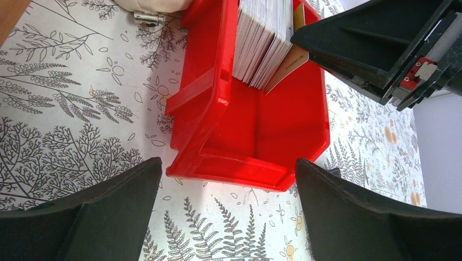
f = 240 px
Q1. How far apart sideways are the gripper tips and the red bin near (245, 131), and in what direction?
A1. right 1.6 centimeters

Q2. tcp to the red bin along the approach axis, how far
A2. approximately 7.8 centimeters

